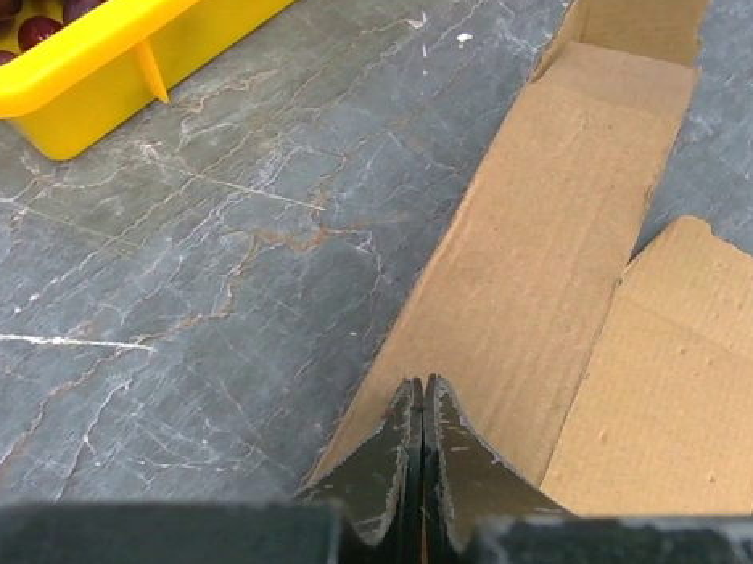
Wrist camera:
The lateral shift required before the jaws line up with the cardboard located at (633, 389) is 3.3 in to the right.
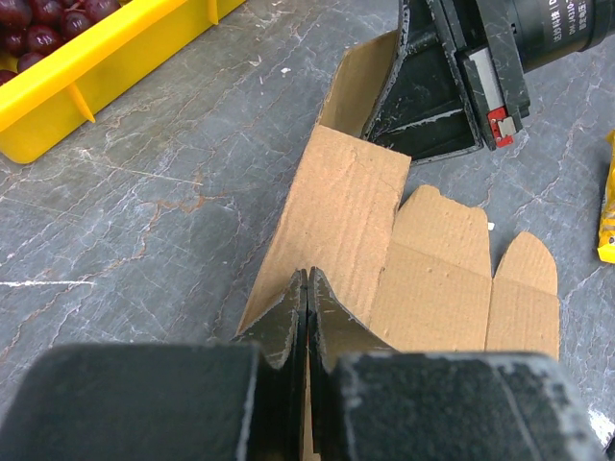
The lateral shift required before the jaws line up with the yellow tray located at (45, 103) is 5.8 in to the left.
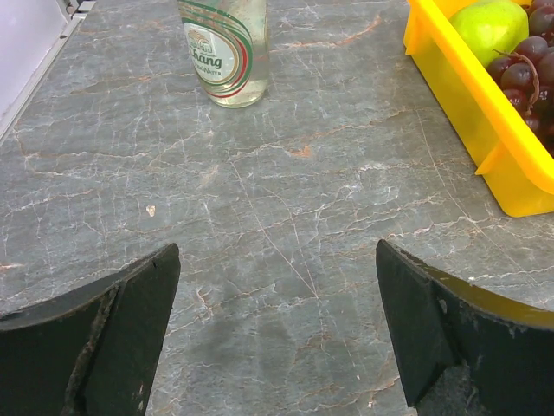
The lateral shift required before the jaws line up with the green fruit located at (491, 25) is 6.5 in to the right.
